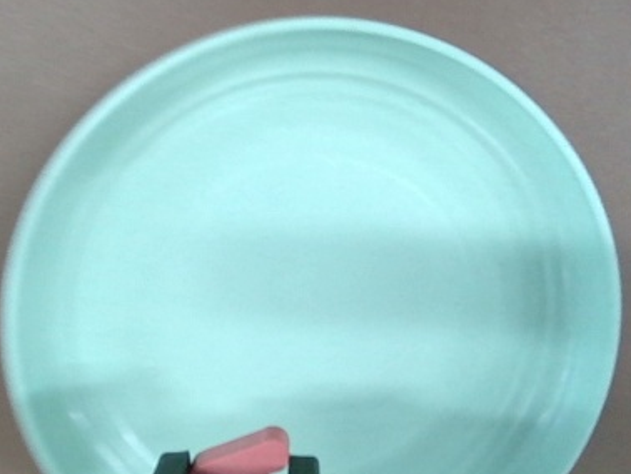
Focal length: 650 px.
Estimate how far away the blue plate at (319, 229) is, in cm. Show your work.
Actual span ≈ 19.5 cm
Opposite edges: (12, 242), (618, 320)
Apparent span = √((618 − 12)² + (320 − 242)²) = 611 px
Distance = focal length × actual span ÷ apparent span = 650 × 19.5 ÷ 611 = 20.7 cm
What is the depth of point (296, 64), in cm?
20.1
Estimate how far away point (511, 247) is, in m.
0.22
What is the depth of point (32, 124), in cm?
21.5
